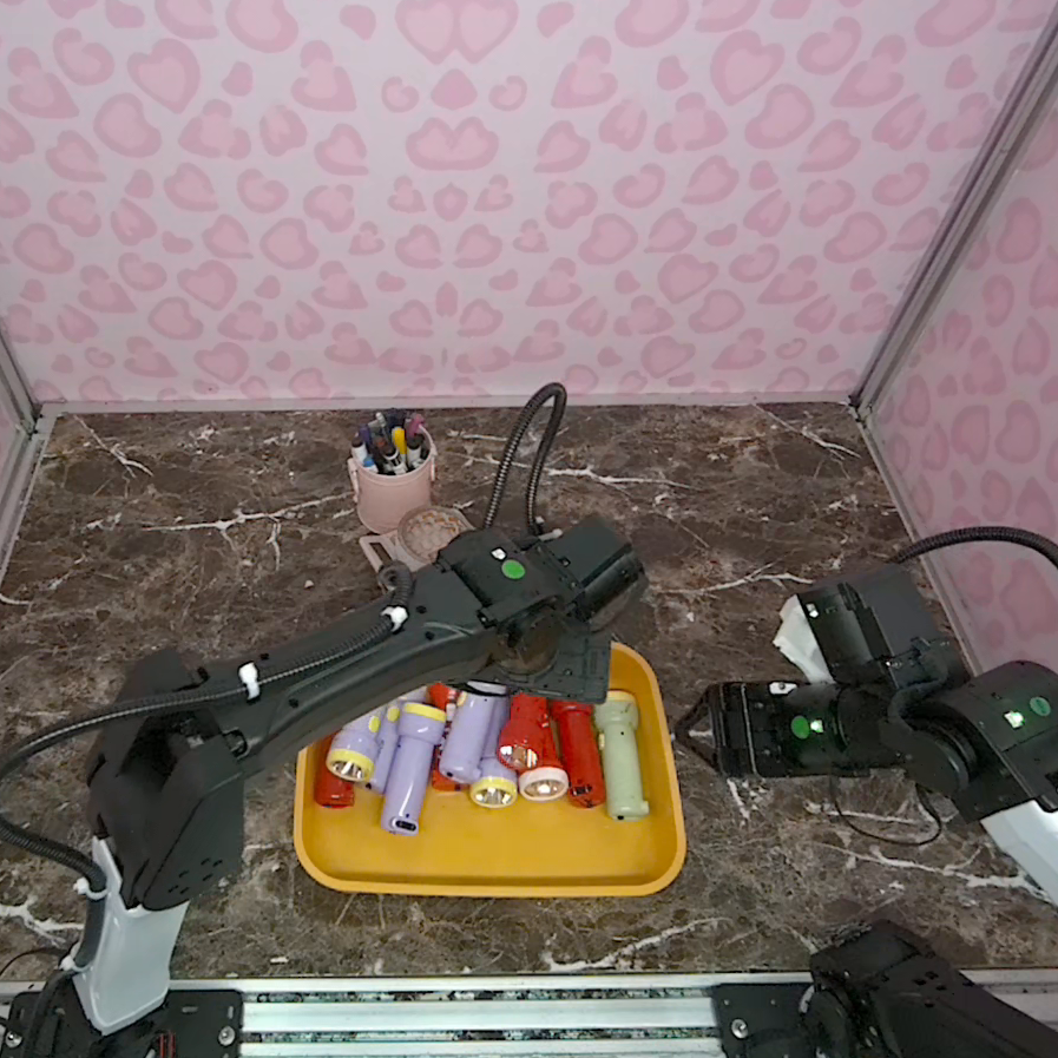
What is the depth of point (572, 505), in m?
1.12
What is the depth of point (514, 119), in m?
0.96
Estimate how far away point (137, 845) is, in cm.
47.9
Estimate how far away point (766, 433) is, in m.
1.19
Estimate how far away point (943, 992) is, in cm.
60.7
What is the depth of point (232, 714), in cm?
47.5
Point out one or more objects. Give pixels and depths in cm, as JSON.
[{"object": "pink metal pen bucket", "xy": [388, 505], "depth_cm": 103.7}]
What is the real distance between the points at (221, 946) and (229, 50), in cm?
86.9
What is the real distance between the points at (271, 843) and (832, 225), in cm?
94.3
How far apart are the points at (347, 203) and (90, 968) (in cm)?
80.4
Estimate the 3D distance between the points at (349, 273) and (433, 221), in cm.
12.6
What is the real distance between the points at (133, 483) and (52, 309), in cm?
24.8
